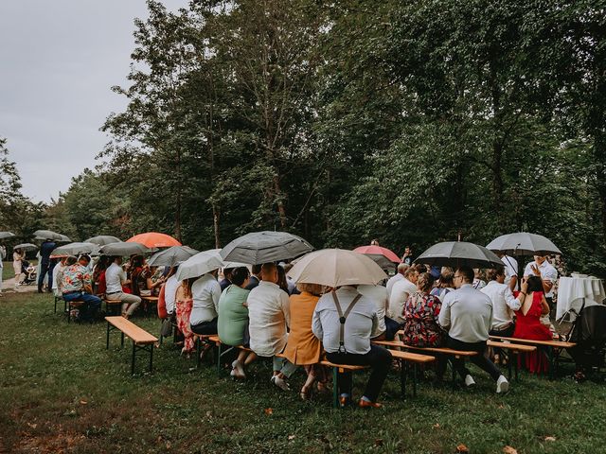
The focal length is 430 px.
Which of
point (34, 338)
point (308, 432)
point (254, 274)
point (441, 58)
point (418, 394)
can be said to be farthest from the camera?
point (441, 58)

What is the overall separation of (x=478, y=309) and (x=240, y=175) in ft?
58.0

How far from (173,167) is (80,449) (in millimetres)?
21351

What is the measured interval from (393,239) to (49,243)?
14.0 m

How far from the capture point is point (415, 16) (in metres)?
11.7

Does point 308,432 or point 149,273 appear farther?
point 149,273

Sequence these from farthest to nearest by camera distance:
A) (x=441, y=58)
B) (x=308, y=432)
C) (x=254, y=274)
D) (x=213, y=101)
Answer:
(x=213, y=101) > (x=441, y=58) > (x=254, y=274) > (x=308, y=432)

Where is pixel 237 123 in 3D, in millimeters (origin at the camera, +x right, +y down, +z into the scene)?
(-3885, -6122, 25438)

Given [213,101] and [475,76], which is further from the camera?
[213,101]

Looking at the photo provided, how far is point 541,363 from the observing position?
7152 millimetres

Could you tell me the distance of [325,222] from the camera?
82.5 feet

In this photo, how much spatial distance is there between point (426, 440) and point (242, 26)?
20444 millimetres

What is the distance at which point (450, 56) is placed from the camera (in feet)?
37.4

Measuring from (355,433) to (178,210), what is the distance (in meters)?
20.8

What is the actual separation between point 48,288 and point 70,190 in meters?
57.1

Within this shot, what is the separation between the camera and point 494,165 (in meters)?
16.2

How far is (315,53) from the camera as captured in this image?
17.9 m

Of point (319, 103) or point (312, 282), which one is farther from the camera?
point (319, 103)

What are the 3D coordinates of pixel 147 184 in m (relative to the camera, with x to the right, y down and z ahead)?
(-8.42, -2.28, 23.30)

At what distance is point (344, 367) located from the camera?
16.3 feet

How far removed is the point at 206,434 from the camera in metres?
4.40

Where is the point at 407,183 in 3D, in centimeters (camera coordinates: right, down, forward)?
(379, -156, 1562)

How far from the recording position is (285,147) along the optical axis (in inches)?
963
